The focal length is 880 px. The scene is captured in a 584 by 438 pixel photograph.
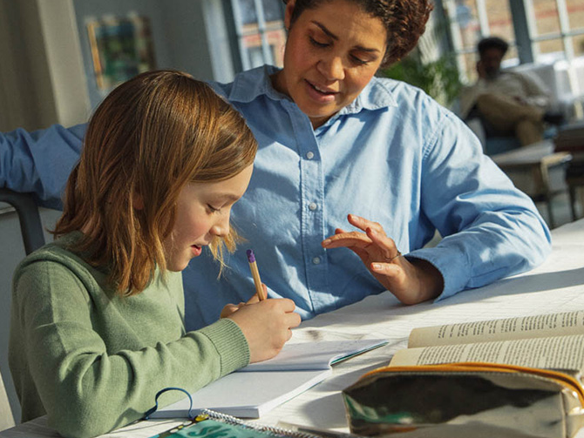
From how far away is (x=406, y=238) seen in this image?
165 centimetres

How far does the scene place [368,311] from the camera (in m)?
1.41

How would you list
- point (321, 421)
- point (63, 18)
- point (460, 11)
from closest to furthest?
point (321, 421) < point (63, 18) < point (460, 11)

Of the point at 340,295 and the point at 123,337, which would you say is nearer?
the point at 123,337

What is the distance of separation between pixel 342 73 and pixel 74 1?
734 cm

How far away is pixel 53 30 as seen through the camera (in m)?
4.91

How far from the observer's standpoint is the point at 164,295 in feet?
3.94

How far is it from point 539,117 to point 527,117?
9 cm

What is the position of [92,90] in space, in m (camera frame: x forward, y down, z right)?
(8.54, -1.25, -1.92)

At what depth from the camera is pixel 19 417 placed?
6.55ft

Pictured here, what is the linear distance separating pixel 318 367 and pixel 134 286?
10.1 inches

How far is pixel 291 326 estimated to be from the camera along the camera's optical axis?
1.15m

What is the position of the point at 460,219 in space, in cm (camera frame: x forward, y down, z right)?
(163, 0, 32)

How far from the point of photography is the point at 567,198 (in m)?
7.28

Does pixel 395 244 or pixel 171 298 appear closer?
pixel 171 298

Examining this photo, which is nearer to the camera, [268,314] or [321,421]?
[321,421]

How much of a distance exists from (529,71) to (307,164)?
6.54 metres

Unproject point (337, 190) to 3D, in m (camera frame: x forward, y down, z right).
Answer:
(1.59, -0.05, 0.08)

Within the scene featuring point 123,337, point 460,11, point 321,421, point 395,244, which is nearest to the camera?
point 321,421

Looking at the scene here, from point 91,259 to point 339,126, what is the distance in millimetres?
681

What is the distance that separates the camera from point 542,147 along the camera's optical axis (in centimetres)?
528

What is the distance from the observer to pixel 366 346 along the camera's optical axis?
1.12 meters

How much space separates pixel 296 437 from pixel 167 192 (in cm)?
42
